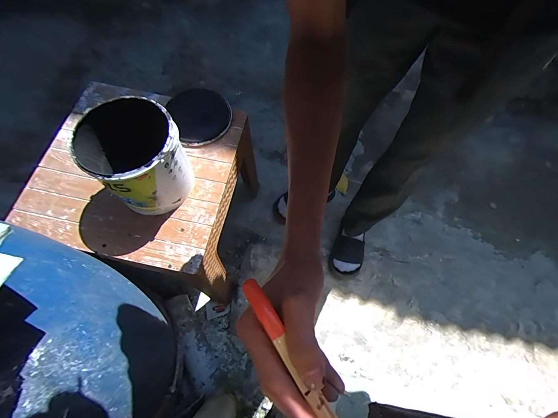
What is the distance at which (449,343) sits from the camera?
97.9 cm

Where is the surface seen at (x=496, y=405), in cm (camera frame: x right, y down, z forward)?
(69.5, 62.6, 90.8)

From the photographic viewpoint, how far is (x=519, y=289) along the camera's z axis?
3.564ft

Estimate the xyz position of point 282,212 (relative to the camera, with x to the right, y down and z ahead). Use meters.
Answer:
(0.014, 0.015, 1.114)

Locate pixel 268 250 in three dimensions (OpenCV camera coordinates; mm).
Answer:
(-37, 152, 1034)

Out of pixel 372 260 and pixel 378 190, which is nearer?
pixel 378 190

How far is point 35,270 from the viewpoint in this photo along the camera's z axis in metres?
0.37

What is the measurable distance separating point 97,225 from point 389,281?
3.126 ft

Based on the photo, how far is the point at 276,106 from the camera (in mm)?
1396

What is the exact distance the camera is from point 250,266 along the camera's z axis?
3.286 ft

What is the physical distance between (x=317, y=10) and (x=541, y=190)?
154.6 centimetres

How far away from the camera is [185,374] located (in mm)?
874

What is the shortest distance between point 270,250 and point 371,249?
40.3 centimetres

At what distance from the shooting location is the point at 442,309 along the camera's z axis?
3.378 ft

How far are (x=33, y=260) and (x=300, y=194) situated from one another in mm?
363

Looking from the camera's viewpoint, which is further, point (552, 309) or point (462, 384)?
point (552, 309)

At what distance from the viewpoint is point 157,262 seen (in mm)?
611

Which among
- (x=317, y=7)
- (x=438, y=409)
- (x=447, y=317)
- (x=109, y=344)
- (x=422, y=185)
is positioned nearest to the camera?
(x=317, y=7)

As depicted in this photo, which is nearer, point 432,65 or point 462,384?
point 432,65

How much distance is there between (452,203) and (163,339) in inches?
47.61

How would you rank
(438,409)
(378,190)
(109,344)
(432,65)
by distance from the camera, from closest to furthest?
(109,344) → (432,65) → (378,190) → (438,409)

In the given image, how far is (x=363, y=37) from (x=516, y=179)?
1304 millimetres

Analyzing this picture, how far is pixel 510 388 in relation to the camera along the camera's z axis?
93.3 cm
